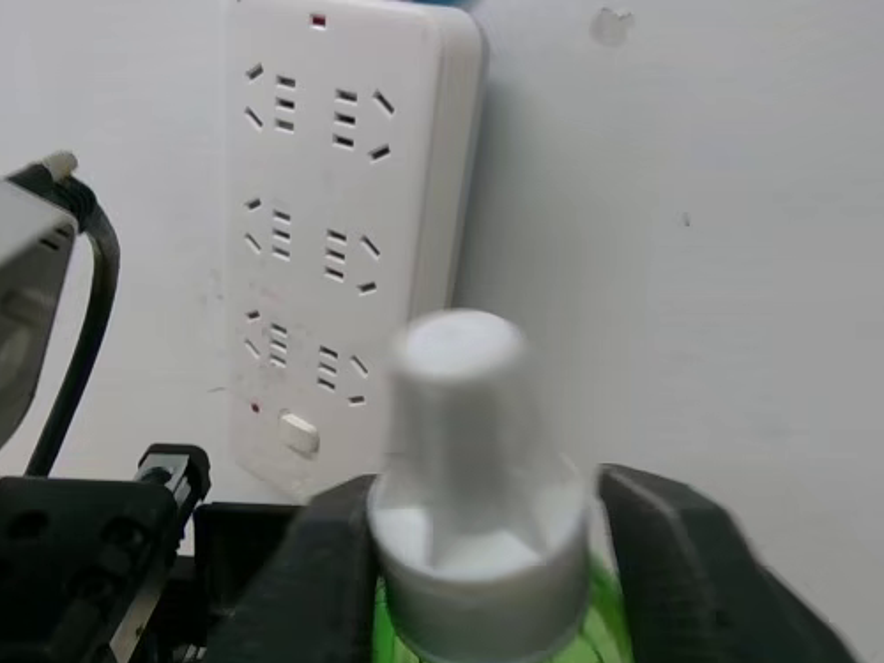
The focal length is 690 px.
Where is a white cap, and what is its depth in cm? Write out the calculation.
Location: (478, 504)
Edges: (372, 491), (589, 495)
Apparent size = √((589 − 372)² + (495 − 491)²) = 217 px
Actual size ≈ 2.6 cm
Distance from the camera = focal length × actual size / apparent size = 690 × 2.6 / 217 = 8.3 cm
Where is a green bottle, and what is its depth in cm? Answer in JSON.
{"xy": [536, 614], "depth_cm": 8.1}
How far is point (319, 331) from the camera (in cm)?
23.9
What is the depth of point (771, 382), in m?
0.200
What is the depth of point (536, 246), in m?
0.221
